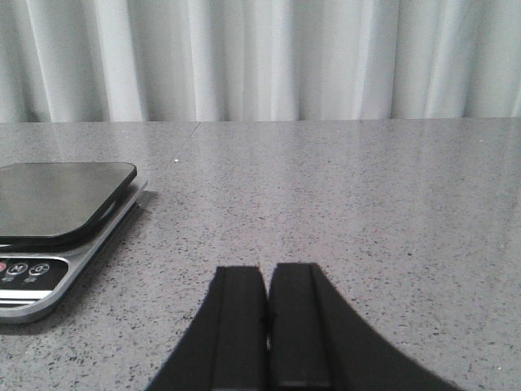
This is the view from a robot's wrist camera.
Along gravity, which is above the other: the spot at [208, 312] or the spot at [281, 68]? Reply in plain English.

It's the spot at [208, 312].

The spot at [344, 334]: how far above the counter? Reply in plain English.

It's 5 inches up.

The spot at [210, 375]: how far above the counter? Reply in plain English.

Its height is 5 inches.

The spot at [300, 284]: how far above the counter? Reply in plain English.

Its height is 4 inches.

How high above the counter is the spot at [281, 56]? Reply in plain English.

It's 4 inches up.

